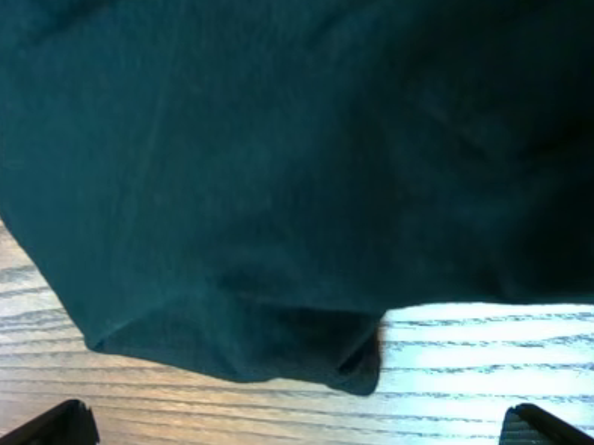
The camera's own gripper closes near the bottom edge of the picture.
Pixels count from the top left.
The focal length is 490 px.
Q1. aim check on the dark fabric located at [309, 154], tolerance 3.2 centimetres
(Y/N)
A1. N.

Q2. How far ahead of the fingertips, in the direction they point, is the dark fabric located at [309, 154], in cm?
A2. 4.3

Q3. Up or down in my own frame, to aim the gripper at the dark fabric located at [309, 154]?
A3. up

